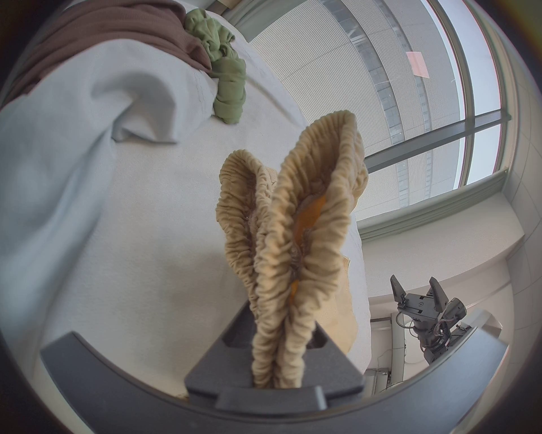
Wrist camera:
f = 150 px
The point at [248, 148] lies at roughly 210 millimetres from the camera.
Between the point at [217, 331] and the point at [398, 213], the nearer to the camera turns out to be the point at [217, 331].
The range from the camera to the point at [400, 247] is 1477 millimetres.
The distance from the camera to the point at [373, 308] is 1727 millimetres.
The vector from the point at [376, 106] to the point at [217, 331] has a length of 1503 millimetres.
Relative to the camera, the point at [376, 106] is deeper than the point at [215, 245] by 699 millimetres.
